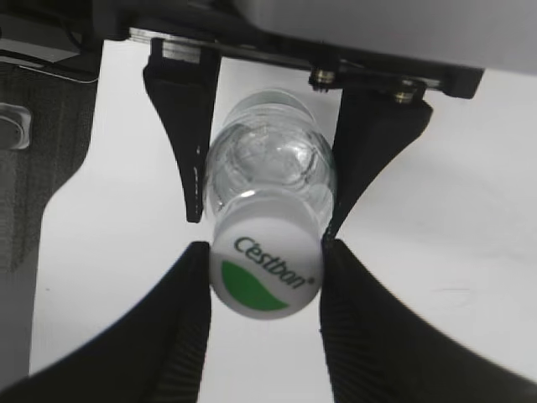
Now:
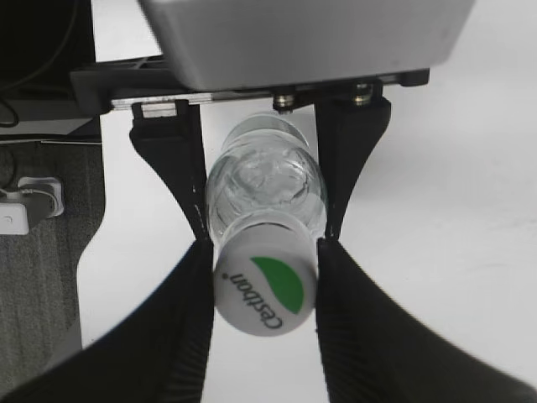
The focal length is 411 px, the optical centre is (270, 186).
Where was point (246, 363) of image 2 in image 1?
hidden
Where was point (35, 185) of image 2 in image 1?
[3, 111]
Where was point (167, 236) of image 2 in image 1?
[150, 195]
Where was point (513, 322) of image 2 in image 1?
hidden
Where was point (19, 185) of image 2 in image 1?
out of view
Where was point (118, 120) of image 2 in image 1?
[122, 58]
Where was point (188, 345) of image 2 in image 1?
on the gripper
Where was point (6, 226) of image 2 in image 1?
out of view
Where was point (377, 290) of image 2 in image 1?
on the gripper
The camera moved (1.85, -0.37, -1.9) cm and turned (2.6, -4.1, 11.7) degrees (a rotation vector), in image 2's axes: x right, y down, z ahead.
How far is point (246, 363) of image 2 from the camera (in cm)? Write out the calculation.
In image 1: hidden, so can't triangulate
Depth ≈ 33.3 cm
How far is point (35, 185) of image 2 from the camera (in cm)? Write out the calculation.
In image 1: (3, 111)
Lens distortion: small
Corrected for the turn = (3, 111) rotated by (-2.6, 4.1, -11.7) degrees = (37, 183)
Shift in x = 37 - 35 = 2 px, too small to triangulate
Depth ≈ 121.2 cm
